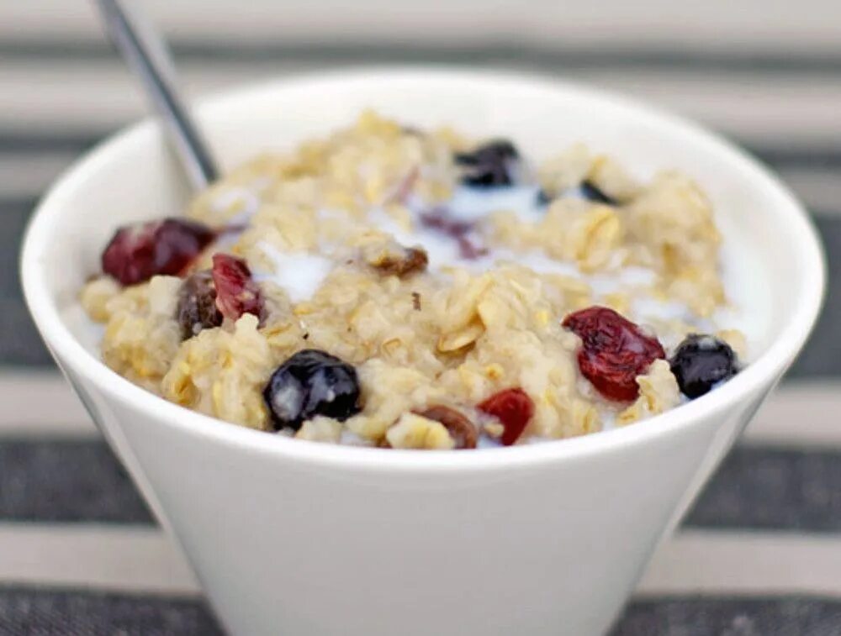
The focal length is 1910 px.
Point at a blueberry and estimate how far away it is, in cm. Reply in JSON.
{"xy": [312, 389], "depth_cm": 26.2}
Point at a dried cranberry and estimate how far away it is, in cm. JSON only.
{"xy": [155, 249], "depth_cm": 30.1}
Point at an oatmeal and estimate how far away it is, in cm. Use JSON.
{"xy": [424, 294], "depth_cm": 28.4}
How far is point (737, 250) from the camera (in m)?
0.326
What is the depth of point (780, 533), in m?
0.335
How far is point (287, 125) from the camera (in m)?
0.360
